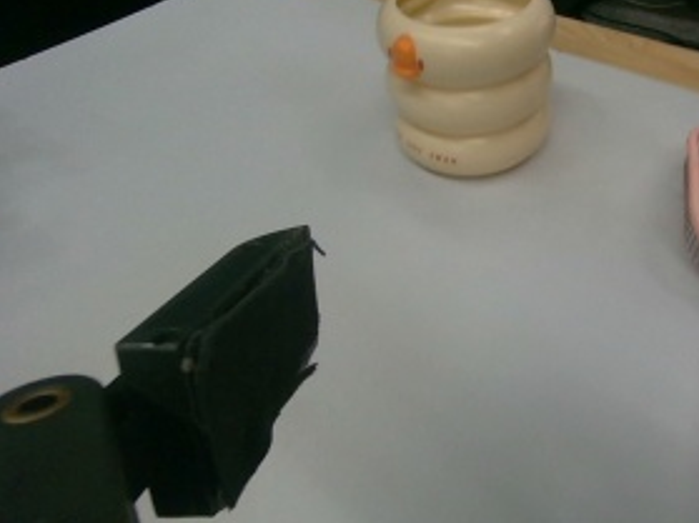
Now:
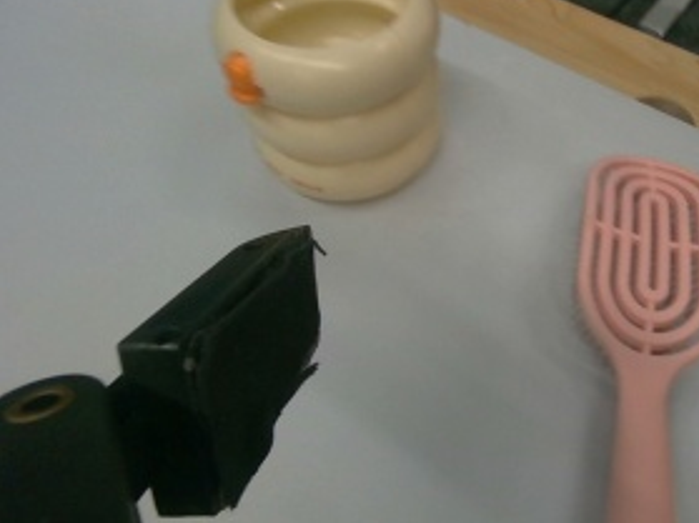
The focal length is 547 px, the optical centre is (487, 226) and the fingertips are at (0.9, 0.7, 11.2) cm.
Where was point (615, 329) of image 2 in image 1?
out of view
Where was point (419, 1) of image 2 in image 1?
[541, 1]
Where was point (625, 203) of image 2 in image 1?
out of view
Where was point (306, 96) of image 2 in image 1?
[450, 66]
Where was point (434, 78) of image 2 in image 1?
[547, 70]
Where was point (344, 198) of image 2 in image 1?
[468, 173]
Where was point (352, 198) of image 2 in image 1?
[475, 174]
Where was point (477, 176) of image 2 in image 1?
[582, 158]
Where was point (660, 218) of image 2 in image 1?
out of view
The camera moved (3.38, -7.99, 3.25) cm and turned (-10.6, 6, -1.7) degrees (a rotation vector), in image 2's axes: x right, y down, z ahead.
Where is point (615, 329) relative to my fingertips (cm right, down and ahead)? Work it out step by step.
Match in image 1: out of view, so can't triangulate
Depth ≈ 24.1 cm
Right of the camera = (x - centre x) · depth / focal length = (615 - 487) · 24.1 / 547 = 5.6 cm
Down from the camera = (y - centre y) · depth / focal length = (329 - 226) · 24.1 / 547 = 4.5 cm
From the fingertips = (right, down, depth) - fingertips = (5.6, 4.5, 24.1) - (0.9, 0.7, 11.2) = (4.7, 3.8, 12.9) cm
If I closed now, would that point be between the fingertips? no
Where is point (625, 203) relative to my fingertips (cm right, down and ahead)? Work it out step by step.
Match in image 1: out of view, so can't triangulate
Depth ≈ 27.0 cm
Right of the camera = (x - centre x) · depth / focal length = (625 - 487) · 27.0 / 547 = 6.8 cm
Down from the camera = (y - centre y) · depth / focal length = (203 - 226) · 27.0 / 547 = -1.1 cm
From the fingertips = (right, down, depth) - fingertips = (6.8, -1.1, 27.0) - (0.9, 0.7, 11.2) = (5.9, -1.8, 15.8) cm
If I closed now, would that point be between the fingertips? no
